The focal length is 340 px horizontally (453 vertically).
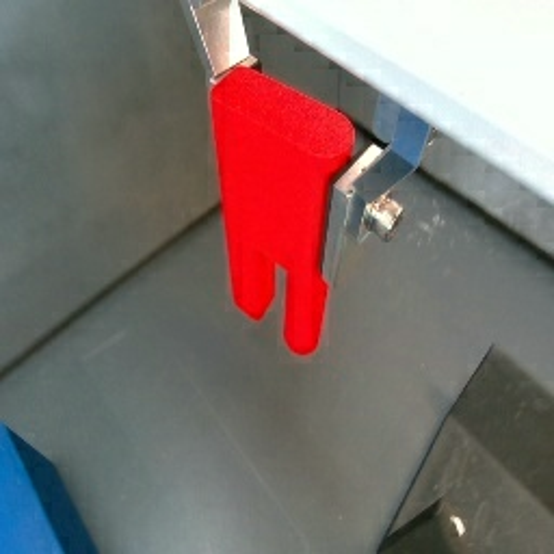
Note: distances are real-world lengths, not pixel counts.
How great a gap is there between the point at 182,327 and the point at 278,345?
2.65 inches

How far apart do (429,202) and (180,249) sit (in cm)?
22.3

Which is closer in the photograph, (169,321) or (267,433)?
(267,433)

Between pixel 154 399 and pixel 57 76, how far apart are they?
0.172m

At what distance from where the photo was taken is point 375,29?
0.072 metres

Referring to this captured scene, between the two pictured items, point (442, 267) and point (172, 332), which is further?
point (442, 267)

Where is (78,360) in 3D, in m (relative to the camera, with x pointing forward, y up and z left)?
(0.223, -0.042, 0.128)

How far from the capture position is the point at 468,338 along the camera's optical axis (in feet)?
0.785

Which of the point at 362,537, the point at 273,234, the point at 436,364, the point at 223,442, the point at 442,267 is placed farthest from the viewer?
the point at 442,267

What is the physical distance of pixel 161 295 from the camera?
0.250 meters

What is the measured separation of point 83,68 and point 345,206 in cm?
21.4

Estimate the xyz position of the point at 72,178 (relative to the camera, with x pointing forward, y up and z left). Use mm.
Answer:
(227, 50, 134)

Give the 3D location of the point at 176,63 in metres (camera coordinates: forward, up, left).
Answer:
(0.263, 0.125, 0.074)

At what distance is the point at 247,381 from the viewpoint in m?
0.219

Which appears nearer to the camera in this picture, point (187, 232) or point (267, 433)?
point (267, 433)

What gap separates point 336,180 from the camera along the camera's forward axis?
11.1cm

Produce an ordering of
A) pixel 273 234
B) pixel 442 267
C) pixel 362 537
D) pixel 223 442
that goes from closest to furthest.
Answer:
pixel 273 234 → pixel 362 537 → pixel 223 442 → pixel 442 267

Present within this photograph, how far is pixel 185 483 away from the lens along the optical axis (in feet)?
0.621

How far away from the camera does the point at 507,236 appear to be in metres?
0.287

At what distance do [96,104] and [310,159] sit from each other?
0.194 m

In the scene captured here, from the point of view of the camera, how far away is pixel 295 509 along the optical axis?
18.5 centimetres

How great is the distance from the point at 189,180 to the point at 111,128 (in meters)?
0.062

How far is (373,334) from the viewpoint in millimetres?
239
